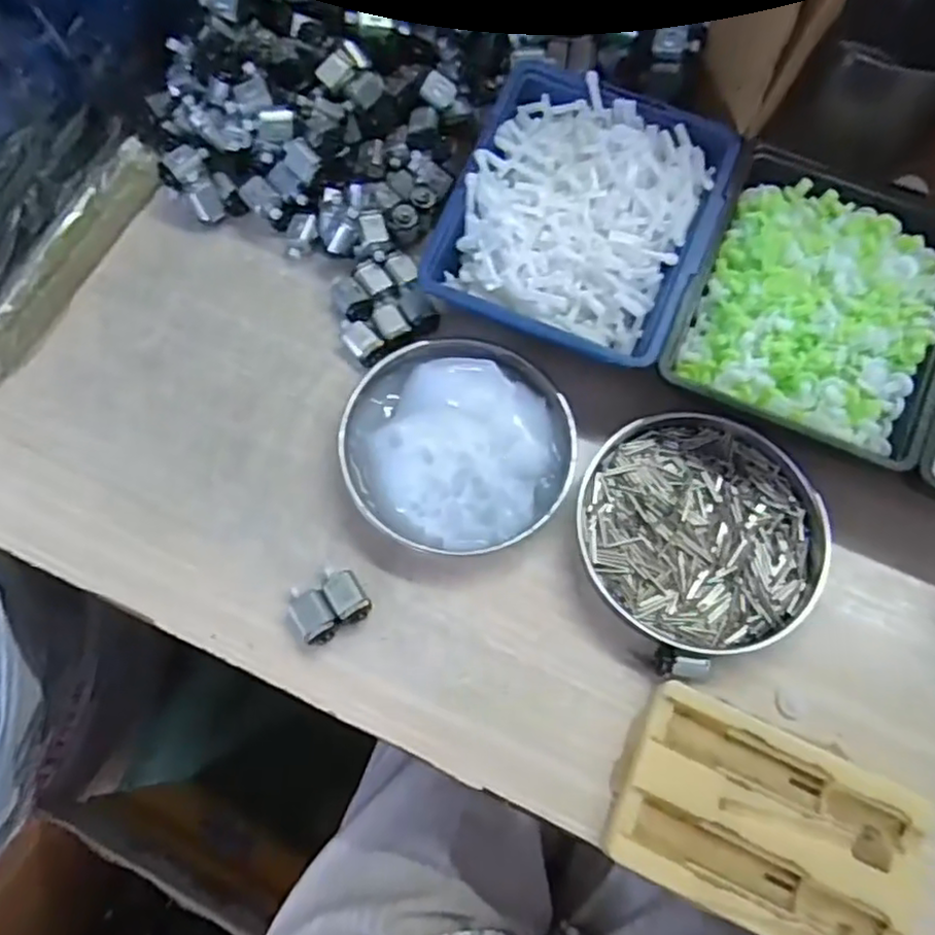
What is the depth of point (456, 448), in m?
0.381
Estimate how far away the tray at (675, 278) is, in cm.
41.6
